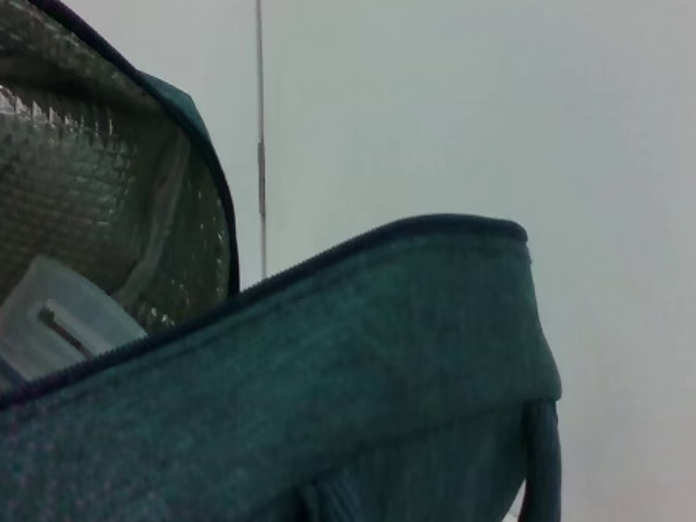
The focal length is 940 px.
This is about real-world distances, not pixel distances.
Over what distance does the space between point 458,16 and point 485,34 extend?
0.056 feet

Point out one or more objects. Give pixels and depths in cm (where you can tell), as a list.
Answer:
- lunch box [45, 326]
- pale wall [644, 109]: 34.9 cm

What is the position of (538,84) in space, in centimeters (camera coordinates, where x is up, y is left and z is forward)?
(7.2, -7.8, 38.1)

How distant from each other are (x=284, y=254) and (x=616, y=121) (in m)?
0.226

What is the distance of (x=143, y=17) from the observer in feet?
1.951

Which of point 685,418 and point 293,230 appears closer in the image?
point 685,418

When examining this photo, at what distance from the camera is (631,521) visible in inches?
15.35

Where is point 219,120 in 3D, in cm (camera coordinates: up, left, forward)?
(8.3, 7.6, 55.4)

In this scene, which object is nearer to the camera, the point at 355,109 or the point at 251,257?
the point at 355,109

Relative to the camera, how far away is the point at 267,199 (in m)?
0.534

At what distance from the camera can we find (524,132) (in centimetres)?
39.1

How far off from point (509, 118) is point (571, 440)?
14.1 centimetres

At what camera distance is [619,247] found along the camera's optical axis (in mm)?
369

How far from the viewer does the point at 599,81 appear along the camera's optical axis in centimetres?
36.1

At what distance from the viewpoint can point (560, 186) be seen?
15.09 inches

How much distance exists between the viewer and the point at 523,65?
1.264 ft

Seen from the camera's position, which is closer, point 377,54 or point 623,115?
point 623,115

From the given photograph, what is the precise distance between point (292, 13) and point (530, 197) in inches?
6.81
